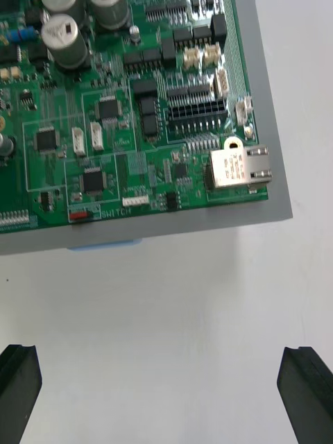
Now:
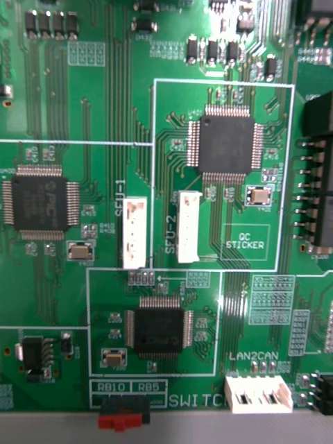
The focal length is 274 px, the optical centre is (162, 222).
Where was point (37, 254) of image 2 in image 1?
[45, 159]
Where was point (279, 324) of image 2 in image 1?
[142, 173]
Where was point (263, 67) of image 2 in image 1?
[117, 83]
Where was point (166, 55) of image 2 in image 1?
[84, 86]
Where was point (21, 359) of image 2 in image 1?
[40, 202]
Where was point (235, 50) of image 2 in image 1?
[107, 80]
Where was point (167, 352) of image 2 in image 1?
[98, 191]
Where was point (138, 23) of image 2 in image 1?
[74, 79]
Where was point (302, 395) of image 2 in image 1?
[161, 204]
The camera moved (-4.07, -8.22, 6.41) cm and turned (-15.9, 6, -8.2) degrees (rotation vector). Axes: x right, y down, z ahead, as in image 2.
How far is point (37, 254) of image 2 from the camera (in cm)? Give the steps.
Same point in image 1: (45, 159)
Lens distortion: small
Without the rotation = (45, 159) rotated by (15.9, -6, 8.2) degrees = (10, 42)
Parallax in y = 42 - 254 = -212 px
Pixels from centre = 42 - 222 = -180 px
Depth = (focal length × move down - pixels from centre × move ahead) / parallax = (274 × (-8.22) - (-180) × 6.41) / (-212) = (-2252.28 - (-1153.8)) / (-212) = -1098.48 / (-212) = 5.2 cm
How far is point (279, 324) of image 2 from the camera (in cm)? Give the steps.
Same point in image 1: (142, 173)
Lens distortion: small
Without the rotation = (142, 173) rotated by (15.9, -6, 8.2) degrees = (123, 82)
Parallax in y = 82 - 324 = -242 px
Pixels from centre = 82 - 222 = -140 px
Depth = (focal length × move down - pixels from centre × move ahead) / parallax = (274 × (-8.22) - (-140) × 6.41) / (-242) = (-2252.28 - (-897.4)) / (-242) = -1354.88 / (-242) = 5.6 cm
